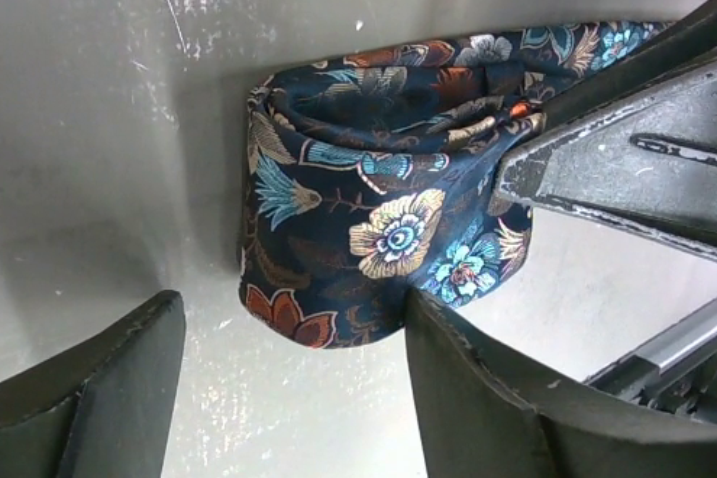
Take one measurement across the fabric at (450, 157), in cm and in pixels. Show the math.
Real size ≈ 7.7 cm
Edge pixels: (435, 41), (469, 300)
Size in pixels = √((469 - 435)² + (300 - 41)²) = 261 px
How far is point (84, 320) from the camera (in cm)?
14.5
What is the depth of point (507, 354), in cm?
9.8
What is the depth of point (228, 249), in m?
0.161
